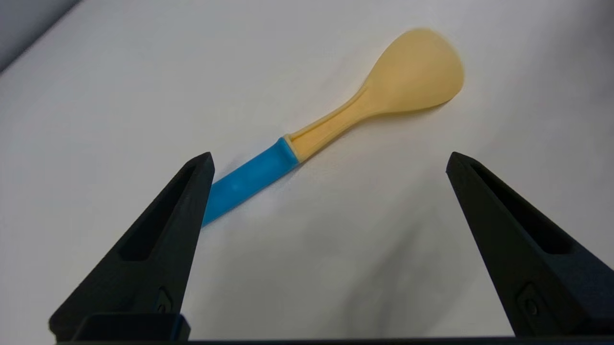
Please tell me the depth of the spoon at pixel (x=336, y=122) as seen from the camera. -> Somewhere near 15.5 centimetres.
Report the depth value at point (x=541, y=275). -> It's 7.2 centimetres away.
If I drew a straight line from the spoon at pixel (x=336, y=122) to point (x=541, y=275), how long would it be? -> Approximately 10.5 centimetres.
From the camera, how far is point (x=318, y=167)? -> Looks like 16.1 centimetres.
I want to know how far point (x=139, y=105) is from the camera. -> About 16.3 centimetres from the camera.
